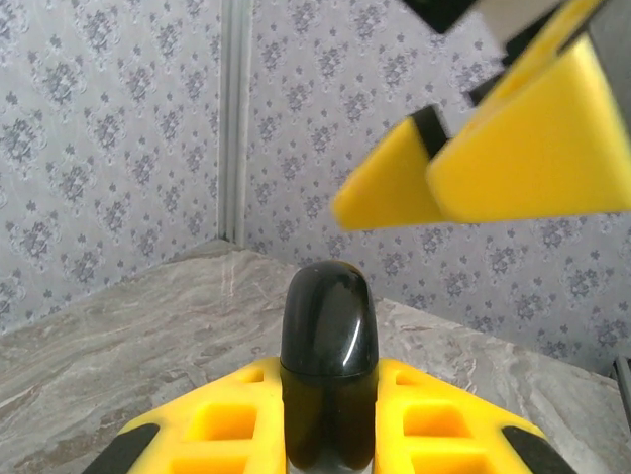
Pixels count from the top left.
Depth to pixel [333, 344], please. 2.9 inches
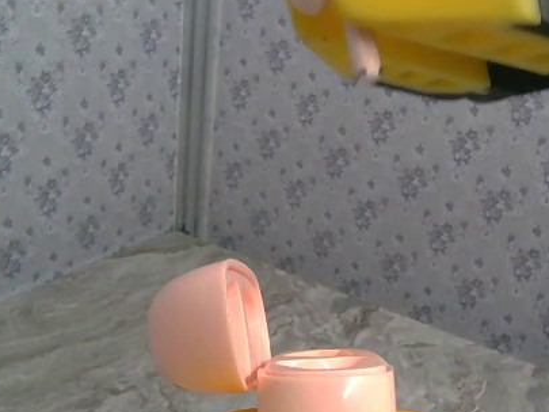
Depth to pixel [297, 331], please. 25.2 inches
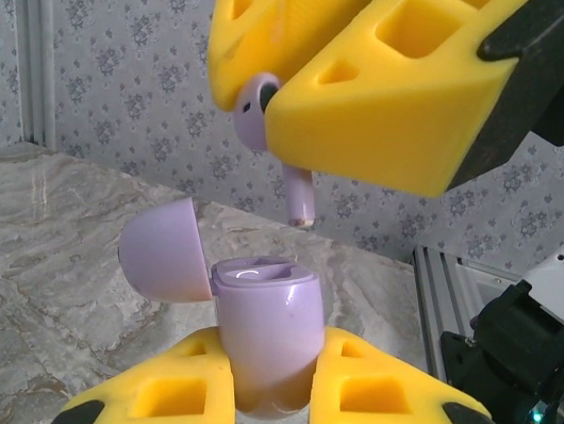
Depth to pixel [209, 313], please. 18.9 inches
